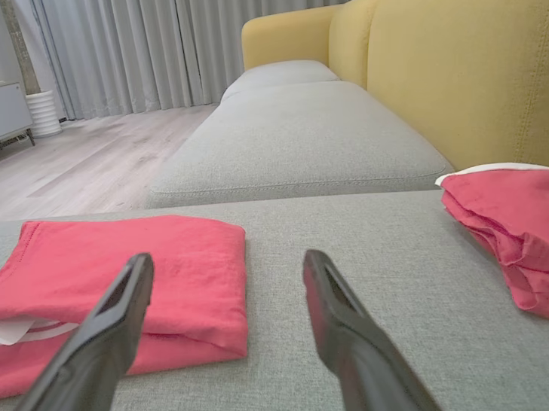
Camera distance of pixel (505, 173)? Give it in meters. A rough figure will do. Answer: 0.35 m.
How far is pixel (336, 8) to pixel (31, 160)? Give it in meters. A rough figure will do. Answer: 2.25 m.
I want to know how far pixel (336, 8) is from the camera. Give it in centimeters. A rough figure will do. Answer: 258 cm.
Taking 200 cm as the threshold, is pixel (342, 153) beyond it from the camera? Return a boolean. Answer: False
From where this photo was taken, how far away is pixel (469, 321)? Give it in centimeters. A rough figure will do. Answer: 25 cm.
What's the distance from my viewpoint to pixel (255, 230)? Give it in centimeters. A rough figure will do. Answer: 37 cm.
